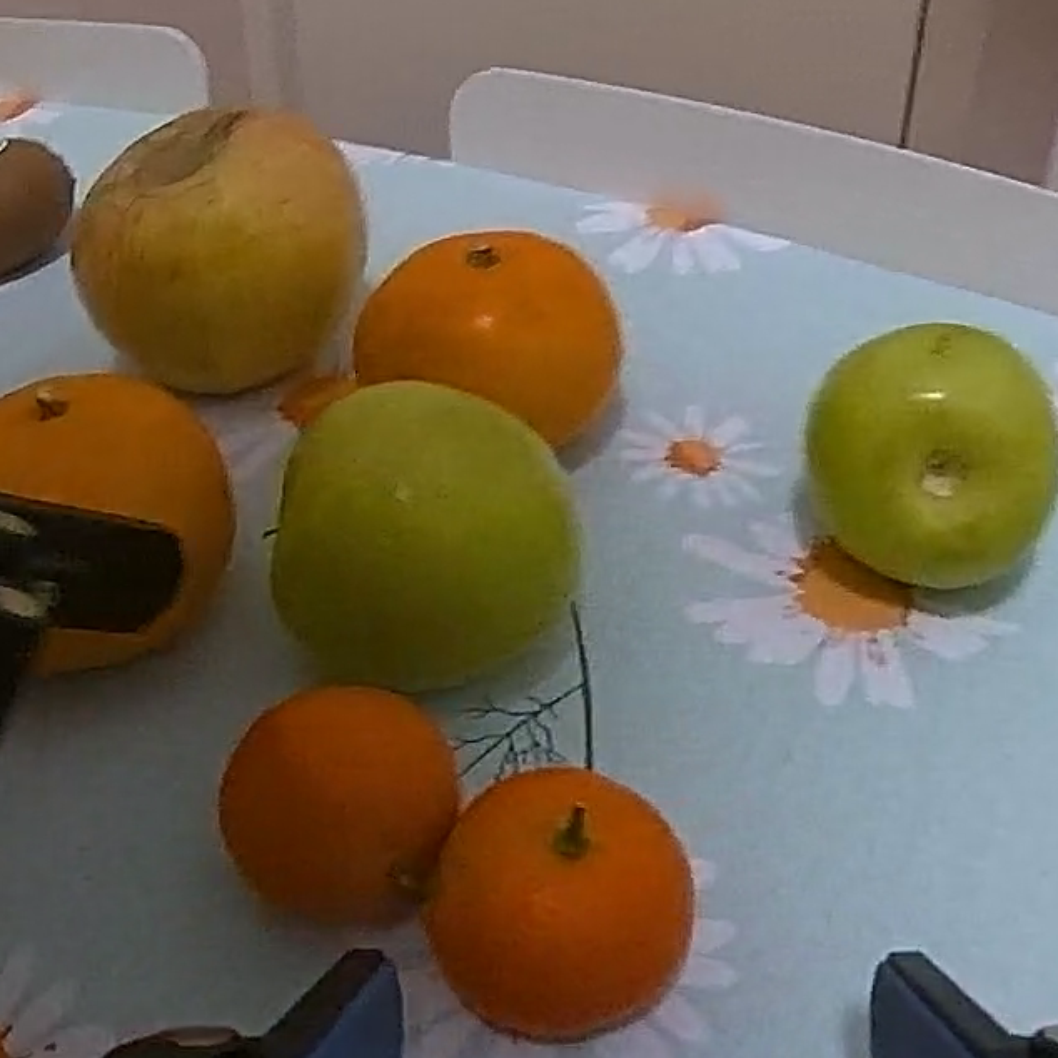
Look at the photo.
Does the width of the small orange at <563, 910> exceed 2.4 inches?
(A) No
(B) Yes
(A) No

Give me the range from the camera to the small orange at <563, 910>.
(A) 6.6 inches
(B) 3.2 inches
(A) 6.6 inches

